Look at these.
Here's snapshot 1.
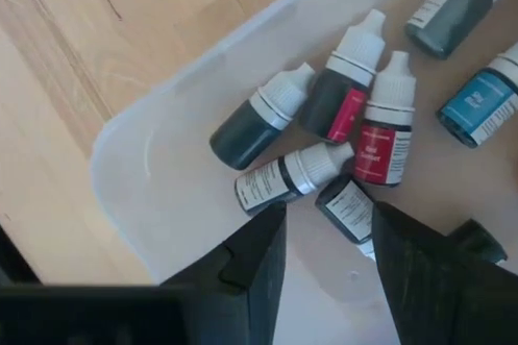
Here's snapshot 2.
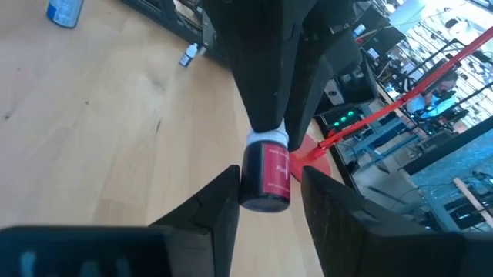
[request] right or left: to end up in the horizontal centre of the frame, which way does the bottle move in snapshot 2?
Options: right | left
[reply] right
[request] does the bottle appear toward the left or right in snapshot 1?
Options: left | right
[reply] right
